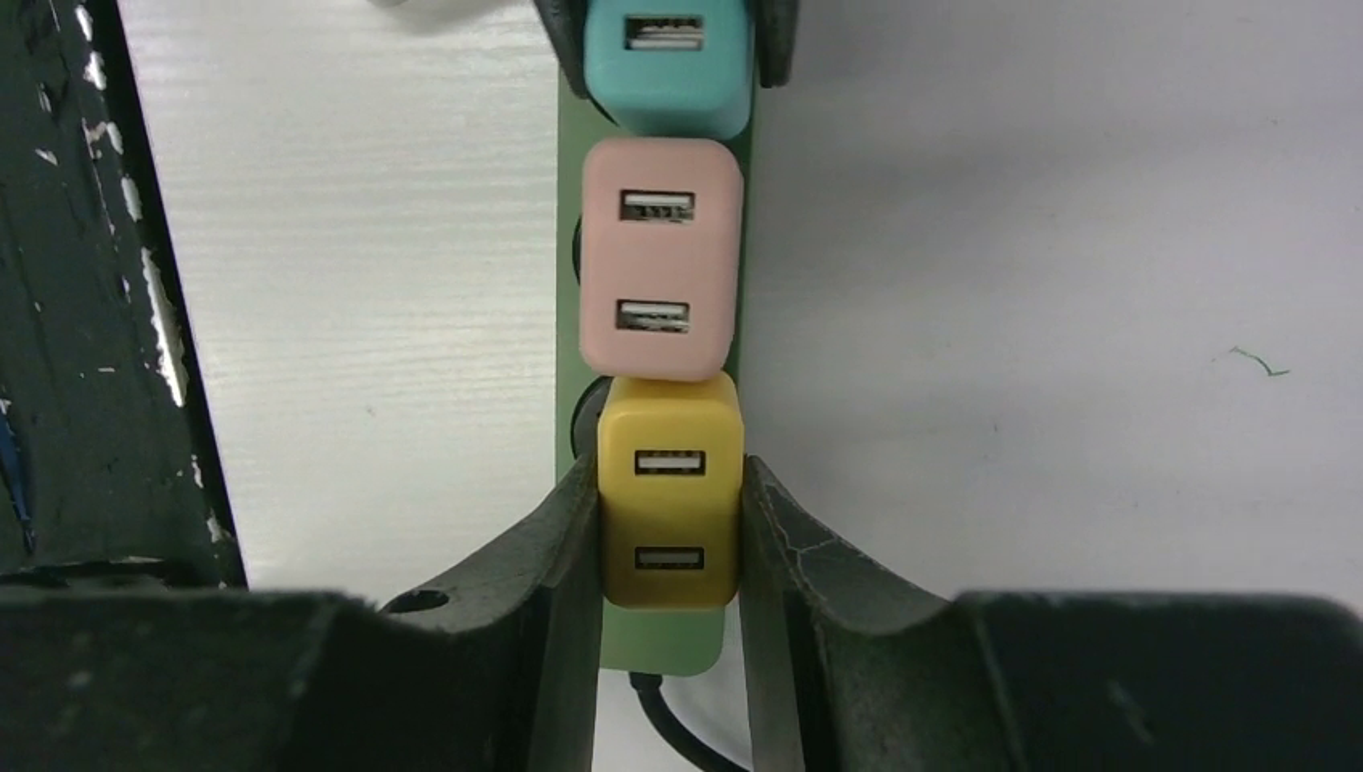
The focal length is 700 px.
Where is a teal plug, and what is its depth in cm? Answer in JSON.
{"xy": [664, 47], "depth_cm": 10.9}
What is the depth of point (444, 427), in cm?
21.0
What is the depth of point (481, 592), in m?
0.076
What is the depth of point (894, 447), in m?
0.202
